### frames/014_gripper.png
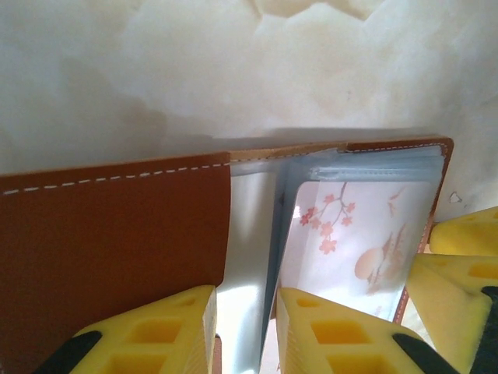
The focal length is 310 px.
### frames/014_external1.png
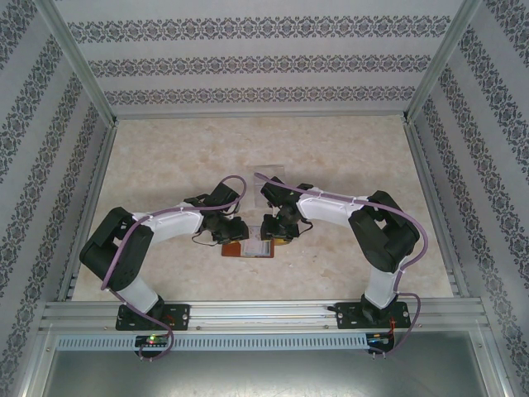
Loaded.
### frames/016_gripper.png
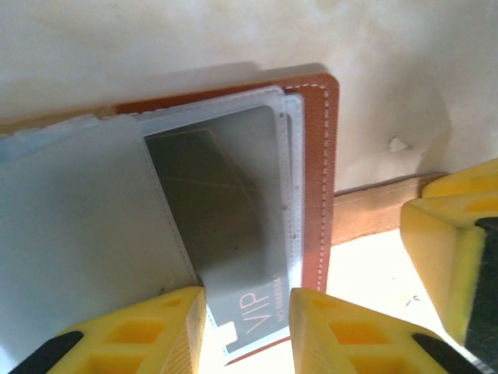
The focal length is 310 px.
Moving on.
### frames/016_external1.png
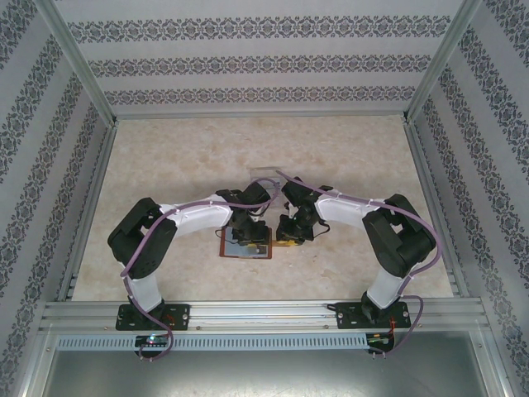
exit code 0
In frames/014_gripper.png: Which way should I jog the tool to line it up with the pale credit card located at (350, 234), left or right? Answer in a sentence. That's right.
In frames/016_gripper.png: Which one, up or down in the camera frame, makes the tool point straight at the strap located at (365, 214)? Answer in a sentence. Move up in the image.
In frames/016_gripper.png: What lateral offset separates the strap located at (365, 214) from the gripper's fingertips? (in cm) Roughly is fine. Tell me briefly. For the strap located at (365, 214): 4 cm to the right.
